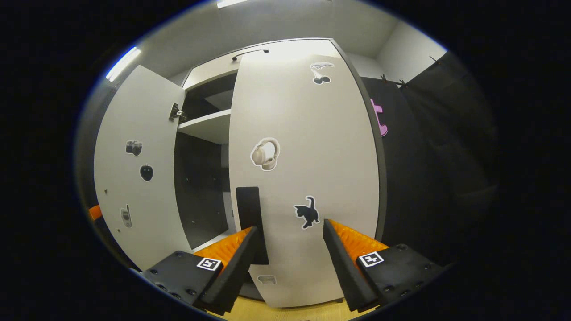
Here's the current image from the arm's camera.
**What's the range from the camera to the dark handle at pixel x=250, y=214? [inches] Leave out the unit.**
7.3

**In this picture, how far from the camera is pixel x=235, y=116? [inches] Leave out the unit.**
9.7

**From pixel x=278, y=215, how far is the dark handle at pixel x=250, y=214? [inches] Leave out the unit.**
1.9

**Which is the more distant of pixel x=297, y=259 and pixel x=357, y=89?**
pixel x=357, y=89

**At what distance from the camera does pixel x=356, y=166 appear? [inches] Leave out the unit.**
8.5

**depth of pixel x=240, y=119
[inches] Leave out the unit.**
9.6

